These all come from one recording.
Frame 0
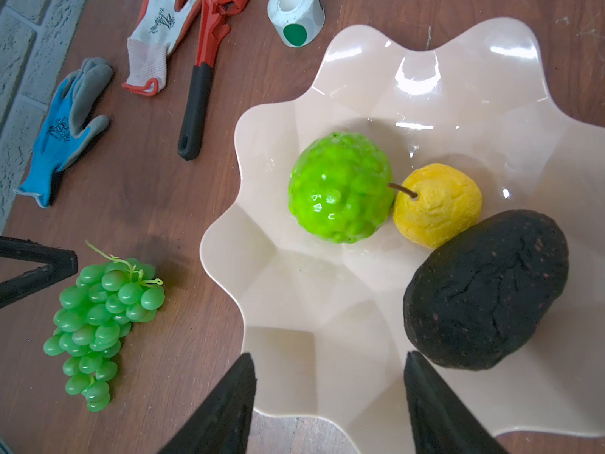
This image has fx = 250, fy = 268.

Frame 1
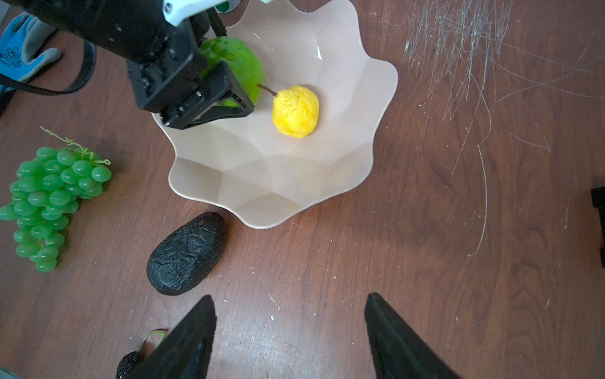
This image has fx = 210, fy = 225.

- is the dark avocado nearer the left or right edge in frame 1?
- Left
